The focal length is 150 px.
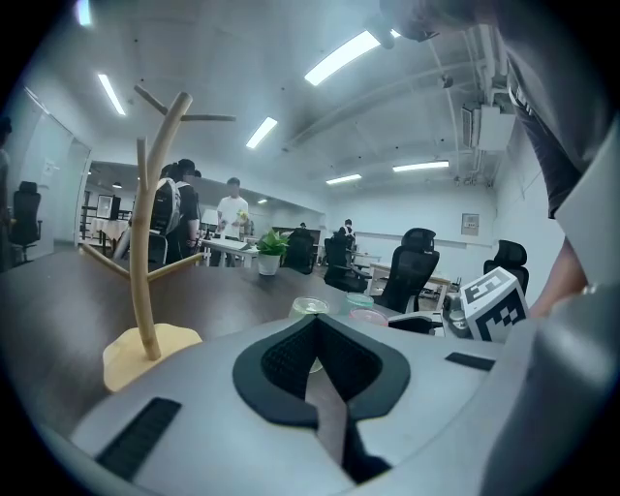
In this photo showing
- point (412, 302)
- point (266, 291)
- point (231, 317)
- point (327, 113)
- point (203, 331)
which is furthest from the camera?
point (327, 113)

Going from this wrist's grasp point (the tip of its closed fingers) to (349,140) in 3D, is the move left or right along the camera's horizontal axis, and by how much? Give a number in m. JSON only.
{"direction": "right", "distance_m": 0.923}

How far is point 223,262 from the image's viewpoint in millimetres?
1898

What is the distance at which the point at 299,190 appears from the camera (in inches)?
209.27

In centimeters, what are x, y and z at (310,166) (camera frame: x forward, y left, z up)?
(455.1, 2.7, 263.4)

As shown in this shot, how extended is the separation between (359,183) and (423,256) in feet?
15.482

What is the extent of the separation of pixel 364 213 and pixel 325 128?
3.231 metres

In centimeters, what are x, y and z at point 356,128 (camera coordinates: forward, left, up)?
(263.1, -97.8, 255.0)

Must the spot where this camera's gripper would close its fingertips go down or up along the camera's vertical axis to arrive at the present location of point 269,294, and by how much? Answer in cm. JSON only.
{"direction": "down", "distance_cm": 11.0}

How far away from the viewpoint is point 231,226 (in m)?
2.037

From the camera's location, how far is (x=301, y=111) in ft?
8.059

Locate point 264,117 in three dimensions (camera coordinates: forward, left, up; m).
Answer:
(2.659, 1.068, 2.933)

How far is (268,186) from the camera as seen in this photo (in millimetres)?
4540

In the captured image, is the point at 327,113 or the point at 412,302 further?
the point at 327,113

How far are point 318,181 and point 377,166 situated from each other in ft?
7.852

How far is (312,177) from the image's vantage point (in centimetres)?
526.9

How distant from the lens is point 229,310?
1.017 ft

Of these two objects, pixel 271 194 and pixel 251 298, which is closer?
pixel 251 298

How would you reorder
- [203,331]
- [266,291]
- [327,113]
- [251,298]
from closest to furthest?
[203,331]
[251,298]
[266,291]
[327,113]

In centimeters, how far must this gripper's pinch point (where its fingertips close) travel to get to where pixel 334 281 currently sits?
180.0

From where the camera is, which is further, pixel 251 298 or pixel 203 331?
pixel 251 298

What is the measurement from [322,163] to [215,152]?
3182mm

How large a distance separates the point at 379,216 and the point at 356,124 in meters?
3.031

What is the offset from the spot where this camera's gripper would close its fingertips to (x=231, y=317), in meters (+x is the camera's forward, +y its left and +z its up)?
(0.176, 0.189, -0.111)

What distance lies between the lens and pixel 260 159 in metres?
4.137

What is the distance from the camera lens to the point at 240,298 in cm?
38.0

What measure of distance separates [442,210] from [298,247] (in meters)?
4.164
